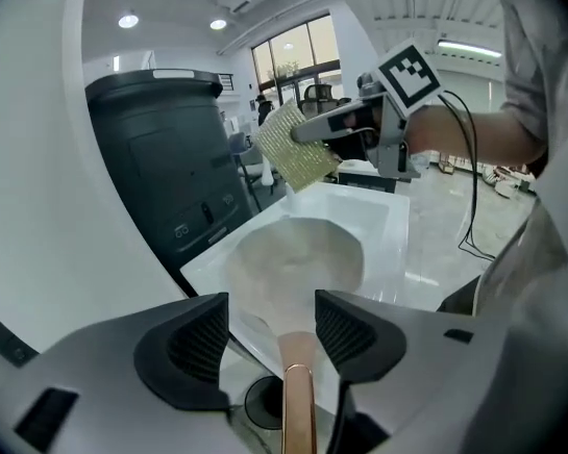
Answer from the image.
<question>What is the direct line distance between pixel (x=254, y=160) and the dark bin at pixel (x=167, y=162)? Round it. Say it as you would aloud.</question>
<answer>thirty-nine inches</answer>
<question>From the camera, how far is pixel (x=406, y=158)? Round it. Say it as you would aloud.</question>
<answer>six inches</answer>
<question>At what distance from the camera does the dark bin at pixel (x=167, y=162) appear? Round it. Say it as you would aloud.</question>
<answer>fourteen inches</answer>
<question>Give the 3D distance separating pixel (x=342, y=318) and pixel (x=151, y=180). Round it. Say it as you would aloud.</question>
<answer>twenty inches</answer>
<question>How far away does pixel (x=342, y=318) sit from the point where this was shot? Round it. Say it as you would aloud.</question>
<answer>three inches</answer>
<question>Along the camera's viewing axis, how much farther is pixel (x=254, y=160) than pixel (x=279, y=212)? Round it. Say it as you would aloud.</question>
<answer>twenty-eight inches</answer>
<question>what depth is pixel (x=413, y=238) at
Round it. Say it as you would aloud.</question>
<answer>fifty-six inches</answer>
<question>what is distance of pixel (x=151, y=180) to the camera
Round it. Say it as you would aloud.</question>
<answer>thirteen inches</answer>
